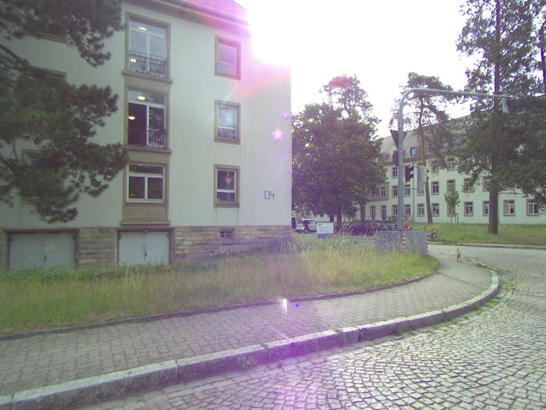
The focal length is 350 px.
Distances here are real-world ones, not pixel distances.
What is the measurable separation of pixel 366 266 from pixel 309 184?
82.1 ft

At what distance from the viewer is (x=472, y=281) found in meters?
8.28

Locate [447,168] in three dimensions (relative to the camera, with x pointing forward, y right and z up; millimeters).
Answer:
(55819, 28278, 5668)

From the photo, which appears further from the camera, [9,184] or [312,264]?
[9,184]

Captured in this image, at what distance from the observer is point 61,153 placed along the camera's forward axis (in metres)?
11.9

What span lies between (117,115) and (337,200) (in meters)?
22.9

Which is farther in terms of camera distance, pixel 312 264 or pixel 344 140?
pixel 344 140

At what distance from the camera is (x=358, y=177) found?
3349 cm

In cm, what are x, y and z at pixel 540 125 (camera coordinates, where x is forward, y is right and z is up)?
(2158, 1695, 484)

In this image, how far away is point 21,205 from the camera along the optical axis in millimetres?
15413

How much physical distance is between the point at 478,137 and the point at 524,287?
783 inches

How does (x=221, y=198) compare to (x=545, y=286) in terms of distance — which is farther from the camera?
(x=221, y=198)

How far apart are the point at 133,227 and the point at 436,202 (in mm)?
52461

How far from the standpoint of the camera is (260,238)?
67.3ft

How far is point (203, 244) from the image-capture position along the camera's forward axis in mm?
18951

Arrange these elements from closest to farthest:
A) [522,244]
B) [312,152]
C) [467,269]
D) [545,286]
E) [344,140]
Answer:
[545,286] < [467,269] < [522,244] < [344,140] < [312,152]

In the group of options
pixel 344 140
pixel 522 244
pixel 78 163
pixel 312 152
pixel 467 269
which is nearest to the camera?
pixel 467 269

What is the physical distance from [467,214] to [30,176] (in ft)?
185

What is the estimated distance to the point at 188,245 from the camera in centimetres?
1863

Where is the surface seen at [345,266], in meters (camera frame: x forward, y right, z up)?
(7.98, 1.66, -1.34)

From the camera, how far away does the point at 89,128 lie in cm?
1668

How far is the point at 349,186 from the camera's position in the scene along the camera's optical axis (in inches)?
1374

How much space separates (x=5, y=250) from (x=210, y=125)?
10679mm
